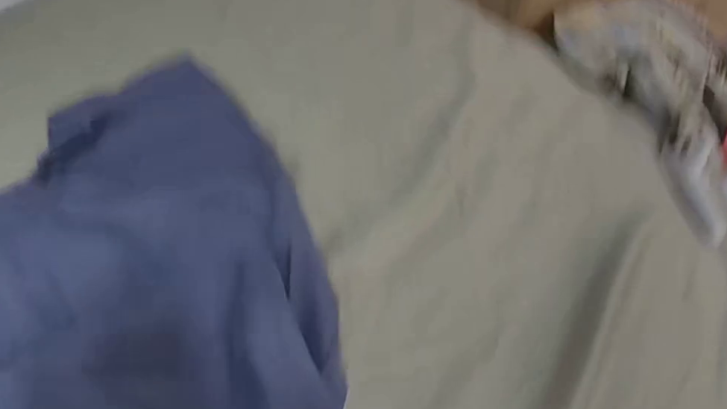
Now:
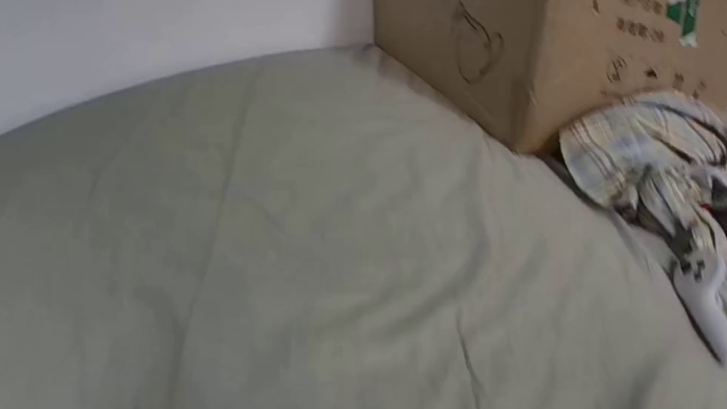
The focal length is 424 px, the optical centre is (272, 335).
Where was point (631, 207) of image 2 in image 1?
[620, 80]
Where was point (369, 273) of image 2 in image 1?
[357, 96]
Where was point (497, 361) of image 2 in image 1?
[481, 175]
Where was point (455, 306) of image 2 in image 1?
[441, 128]
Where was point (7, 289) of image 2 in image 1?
out of view
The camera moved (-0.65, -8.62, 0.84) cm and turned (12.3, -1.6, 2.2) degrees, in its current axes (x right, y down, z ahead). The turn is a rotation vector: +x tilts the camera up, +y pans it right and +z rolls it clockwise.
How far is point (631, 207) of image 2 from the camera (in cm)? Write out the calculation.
In image 1: (620, 80)
Lens distortion: too large to triangulate
Estimated depth ≈ 35.8 cm
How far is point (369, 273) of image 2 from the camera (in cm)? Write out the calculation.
In image 1: (357, 96)
Lens distortion: too large to triangulate
Estimated depth ≈ 36.7 cm
